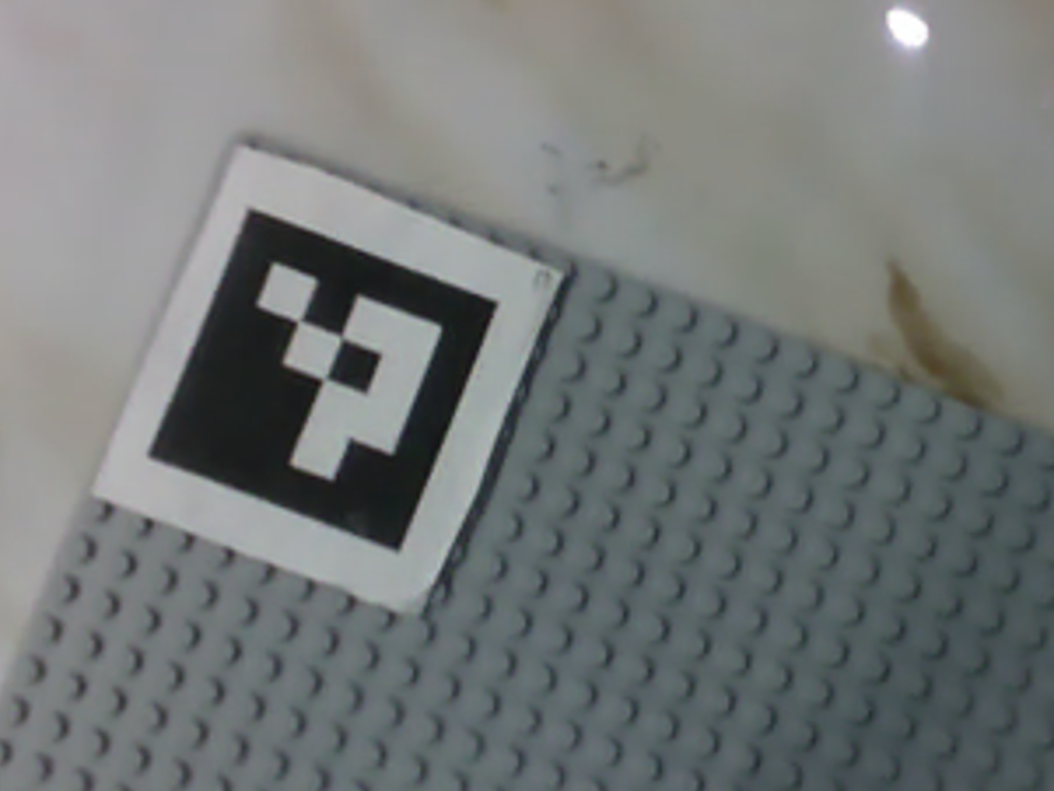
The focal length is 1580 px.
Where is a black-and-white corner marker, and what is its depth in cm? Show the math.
Pixel: (355, 320)
Endpoints: (259, 553), (398, 205)
Span in the image = √((398 − 259)² + (553 − 205)²) = 375 px
Real span ≈ 6.9 cm
Depth = focal length × real span ÷ span in the image = 1580 × 6.9 ÷ 375 = 29.1 cm
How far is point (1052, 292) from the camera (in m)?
0.291
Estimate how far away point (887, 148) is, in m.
0.294
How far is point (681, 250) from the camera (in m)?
0.294
